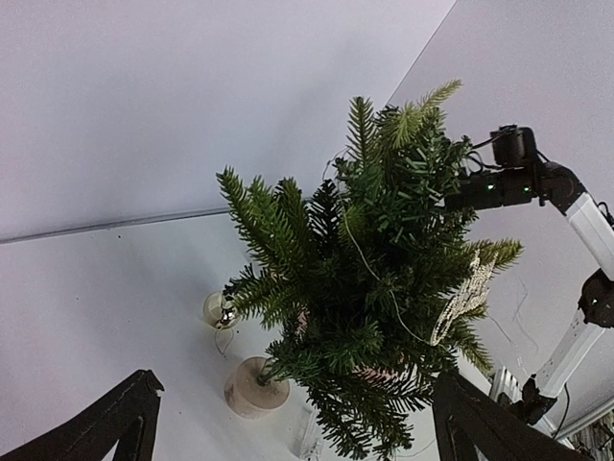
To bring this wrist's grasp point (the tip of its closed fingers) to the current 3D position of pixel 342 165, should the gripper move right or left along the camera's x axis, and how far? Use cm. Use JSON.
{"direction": "right", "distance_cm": 2.4}

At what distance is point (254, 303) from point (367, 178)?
10.2cm

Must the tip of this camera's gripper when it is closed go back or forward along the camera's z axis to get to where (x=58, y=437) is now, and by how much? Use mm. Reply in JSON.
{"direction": "back", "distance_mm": 44}

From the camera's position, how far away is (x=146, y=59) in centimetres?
35.2

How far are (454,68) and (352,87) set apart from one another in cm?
28.1

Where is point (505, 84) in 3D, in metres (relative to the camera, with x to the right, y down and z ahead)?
(0.497, -0.336, 0.628)

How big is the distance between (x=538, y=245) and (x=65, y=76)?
3.116ft

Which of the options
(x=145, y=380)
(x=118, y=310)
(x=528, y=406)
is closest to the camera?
(x=145, y=380)

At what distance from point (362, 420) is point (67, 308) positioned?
38.1 centimetres

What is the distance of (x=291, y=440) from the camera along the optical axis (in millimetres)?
375

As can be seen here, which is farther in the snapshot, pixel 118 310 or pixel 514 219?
pixel 514 219

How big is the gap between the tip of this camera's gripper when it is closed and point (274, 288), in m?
0.115

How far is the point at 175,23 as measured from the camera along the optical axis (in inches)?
13.42

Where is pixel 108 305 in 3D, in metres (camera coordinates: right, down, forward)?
(-0.262, 0.112, 0.390)

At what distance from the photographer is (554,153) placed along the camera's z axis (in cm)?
58.5

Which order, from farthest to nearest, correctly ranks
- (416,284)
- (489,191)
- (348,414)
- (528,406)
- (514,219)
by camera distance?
(514,219)
(528,406)
(489,191)
(348,414)
(416,284)

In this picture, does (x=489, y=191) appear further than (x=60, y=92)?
Yes

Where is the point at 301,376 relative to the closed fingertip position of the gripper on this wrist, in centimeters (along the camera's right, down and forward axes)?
(0.2, 5.7, 12.7)

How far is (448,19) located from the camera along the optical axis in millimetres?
670

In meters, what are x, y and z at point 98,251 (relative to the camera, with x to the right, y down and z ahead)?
(-0.311, 0.041, 0.441)

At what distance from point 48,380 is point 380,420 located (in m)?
0.360

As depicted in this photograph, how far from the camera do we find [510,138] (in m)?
0.402

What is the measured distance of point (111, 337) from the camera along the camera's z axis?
360 millimetres

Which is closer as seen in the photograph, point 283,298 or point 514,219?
point 283,298

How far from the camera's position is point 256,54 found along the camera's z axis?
0.466 metres

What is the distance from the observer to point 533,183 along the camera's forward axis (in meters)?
0.402

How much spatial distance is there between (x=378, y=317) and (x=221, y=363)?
309 mm
